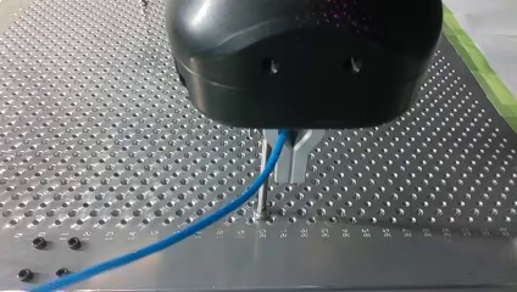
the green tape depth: 21.1 in
